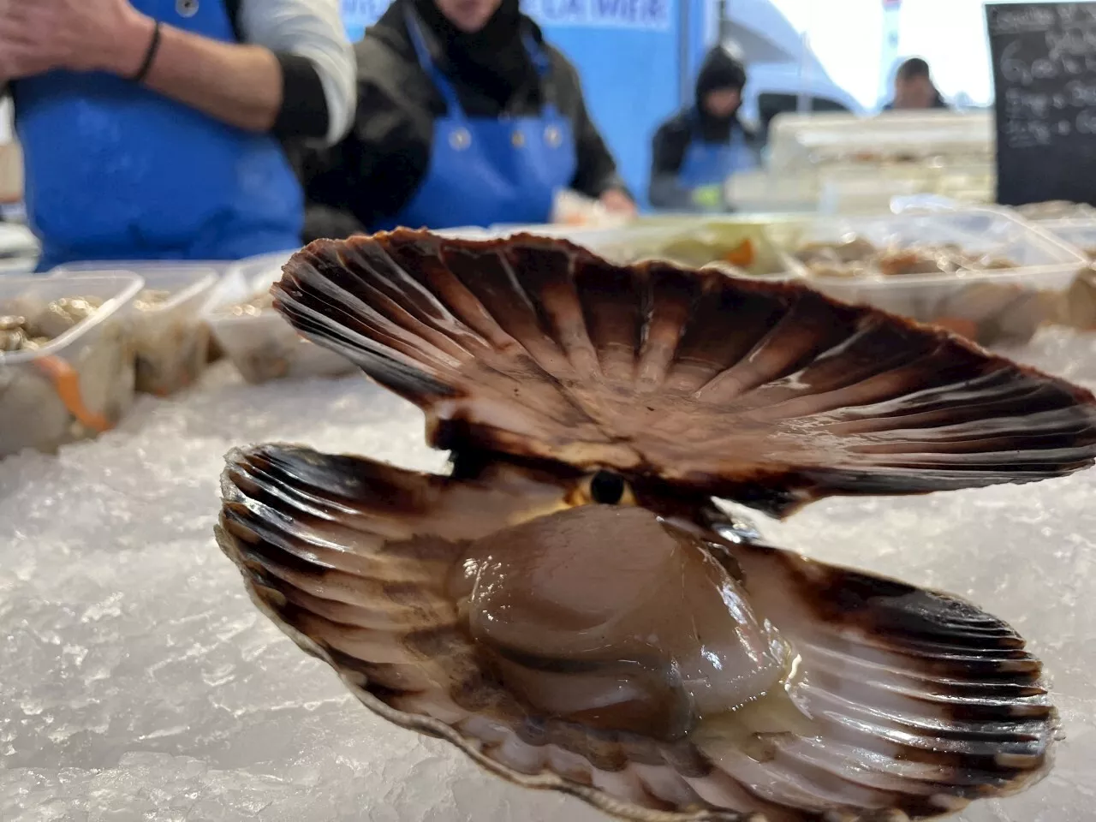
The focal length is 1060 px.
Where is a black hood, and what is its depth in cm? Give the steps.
Pixel: (718, 79)
Opposite edges: (712, 141), (723, 47)
Apparent size = sqrt((723 - 712)^2 + (141 - 47)^2) = 95 px
Real size ≈ 43.7 cm
Depth = focal length * real size / apparent size = 1060 * 43.7 / 95 = 487.6 cm
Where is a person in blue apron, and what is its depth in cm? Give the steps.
Pixel: (703, 140)
Opposite edges: (678, 208), (733, 57)
Apparent size = sqrt((733 - 678)^2 + (208 - 57)^2) = 161 px
Real size ≈ 74.5 cm
Depth = focal length * real size / apparent size = 1060 * 74.5 / 161 = 490.5 cm
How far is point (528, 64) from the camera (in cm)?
312.9
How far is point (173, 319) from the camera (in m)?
1.806
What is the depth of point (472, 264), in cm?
111.8
